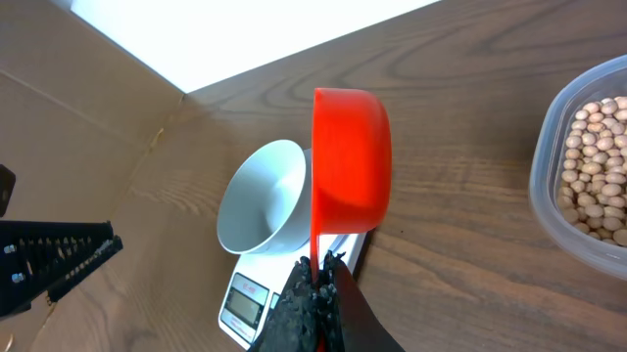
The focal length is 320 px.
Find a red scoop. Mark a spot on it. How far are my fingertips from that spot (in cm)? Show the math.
Where the fingertips would meet: at (309, 290), depth ~ 9.5 cm
Red scoop: at (350, 160), depth ~ 9.5 cm
Ahead = object depth - fingertip depth = 9.5 - 9.5 = 0.0 cm
Right of the fingertips ~ 1.2 cm
Down from the fingertips ~ -3.9 cm
Straight-line distance = sqrt(ahead**2 + right**2 + down**2) = sqrt(0.0**2 + 1.2**2 + (-3.9)**2) = 4.1 cm
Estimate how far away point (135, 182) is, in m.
0.891
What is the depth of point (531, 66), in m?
0.276
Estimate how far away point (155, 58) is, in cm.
88.4
